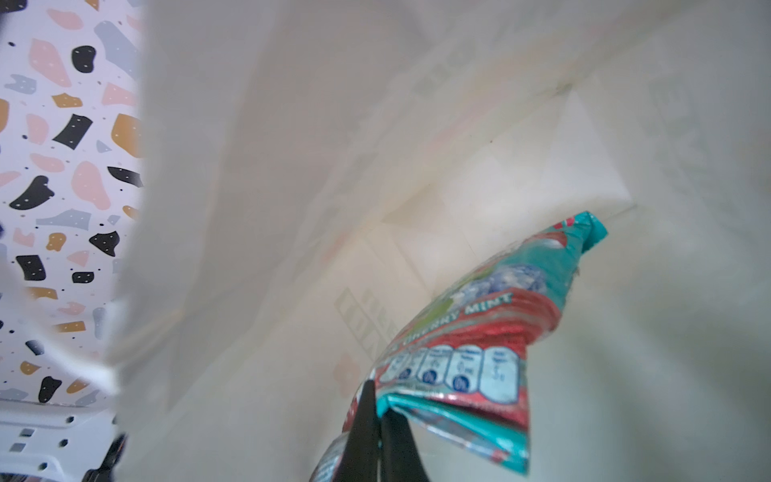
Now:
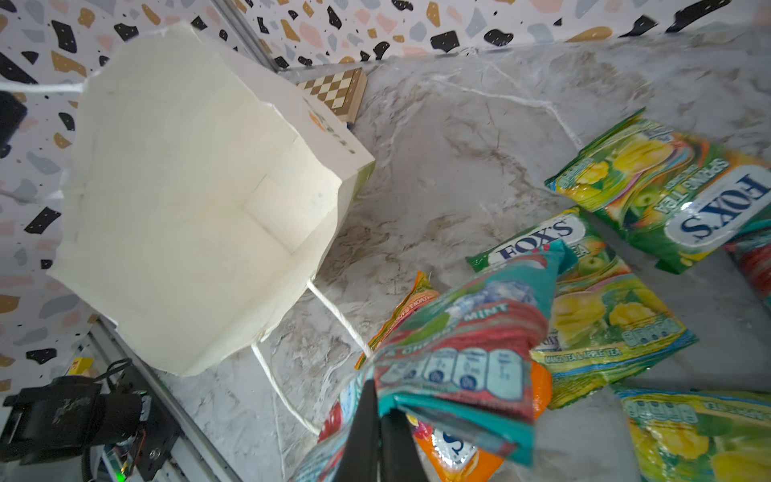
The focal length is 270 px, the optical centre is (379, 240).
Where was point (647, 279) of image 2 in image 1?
out of view
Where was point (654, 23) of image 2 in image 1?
out of view
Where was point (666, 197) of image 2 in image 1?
out of view
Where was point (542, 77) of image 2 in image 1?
out of view
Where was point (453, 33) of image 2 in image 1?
out of view
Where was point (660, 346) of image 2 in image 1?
out of view
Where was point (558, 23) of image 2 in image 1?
out of view
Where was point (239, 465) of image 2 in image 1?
out of view
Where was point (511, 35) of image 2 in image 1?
out of view
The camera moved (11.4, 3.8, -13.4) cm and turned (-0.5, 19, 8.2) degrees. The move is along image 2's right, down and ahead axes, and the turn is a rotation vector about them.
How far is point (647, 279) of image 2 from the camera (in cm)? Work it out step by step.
Same point in image 1: out of view, so can't triangulate
Depth ≈ 26.2 cm
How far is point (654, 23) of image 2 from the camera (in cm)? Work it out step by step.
Same point in image 1: out of view, so can't triangulate
Depth ≈ 38.1 cm
